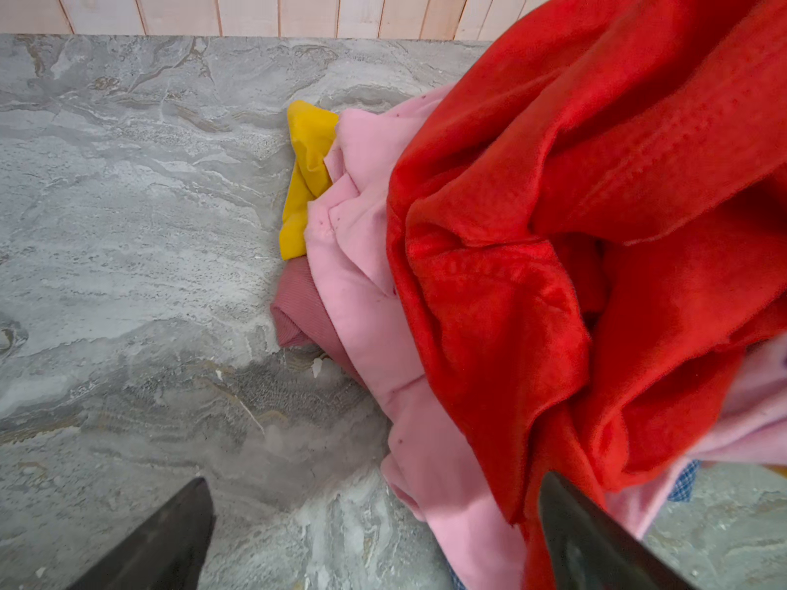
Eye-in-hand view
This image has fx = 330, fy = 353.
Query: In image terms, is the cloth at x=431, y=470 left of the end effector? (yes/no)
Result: No.
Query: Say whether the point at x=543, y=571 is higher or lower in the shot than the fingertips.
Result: Lower.
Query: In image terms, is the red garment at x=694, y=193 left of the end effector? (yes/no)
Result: No.
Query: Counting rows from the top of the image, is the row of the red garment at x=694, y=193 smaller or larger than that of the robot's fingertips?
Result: Smaller.
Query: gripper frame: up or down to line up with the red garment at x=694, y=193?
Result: up
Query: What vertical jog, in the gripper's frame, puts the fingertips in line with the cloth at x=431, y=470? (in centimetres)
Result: 6.4 down
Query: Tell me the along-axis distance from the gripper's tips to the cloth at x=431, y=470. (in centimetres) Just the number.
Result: 5.7
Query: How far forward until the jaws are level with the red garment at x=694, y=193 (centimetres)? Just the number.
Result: 2.4
